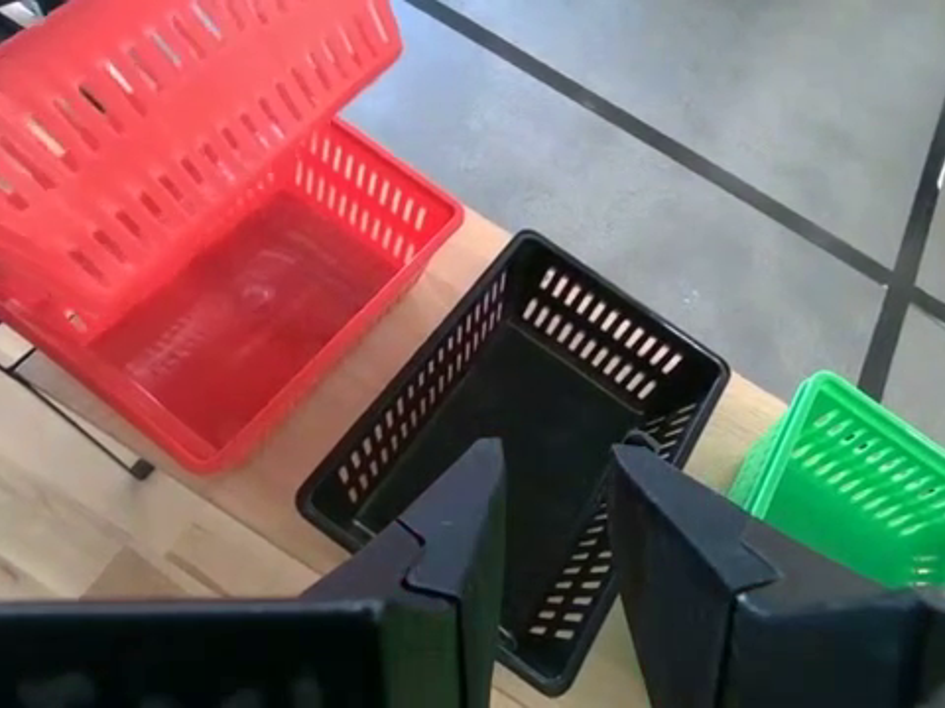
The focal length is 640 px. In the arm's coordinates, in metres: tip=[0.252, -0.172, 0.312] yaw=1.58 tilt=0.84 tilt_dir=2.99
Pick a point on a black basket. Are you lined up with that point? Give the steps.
Black basket: at (528, 412)
Where the gripper would land, going straight down: (421, 619)
Gap right in the image: about 0.036 m
Gap up in the image: about 0.085 m
Image right, in the arm's axes = (cos(yaw), sin(yaw)) = (cos(1.58), sin(1.58)) = (-0.009, 1.000)
Image up, in the arm's axes = (-sin(yaw), cos(yaw)) = (-1.000, -0.009)
Move = gap right * image right + gap up * image up = 0.036 * (-0.009, 1.000) + 0.085 * (-1.000, -0.009) = (-0.085, 0.035) m
New position = tip + move = (0.252, -0.172) + (-0.085, 0.035) = (0.167, -0.137) m
Length of the move = sqrt((-0.085)^2 + 0.035^2) = 0.092 m
Lined up (within 0.02 m)? 0.092 >= 0.02, so no
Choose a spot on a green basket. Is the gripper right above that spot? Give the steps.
Green basket: at (882, 482)
Where the gripper would land, going straight down: (421, 619)
Gap right in the image: about 0.198 m
Gap up in the image: about 0.050 m
Image right, in the arm's axes = (cos(yaw), sin(yaw)) = (cos(1.58), sin(1.58)) = (-0.009, 1.000)
Image up, in the arm's axes = (-sin(yaw), cos(yaw)) = (-1.000, -0.009)
Move = gap right * image right + gap up * image up = 0.198 * (-0.009, 1.000) + 0.050 * (-1.000, -0.009) = (-0.052, 0.198) m
New position = tip + move = (0.252, -0.172) + (-0.052, 0.198) = (0.200, 0.026) m
Length of the move = sqrt((-0.052)^2 + 0.198^2) = 0.205 m
Lined up (within 0.02 m)? 0.205 >= 0.02, so no
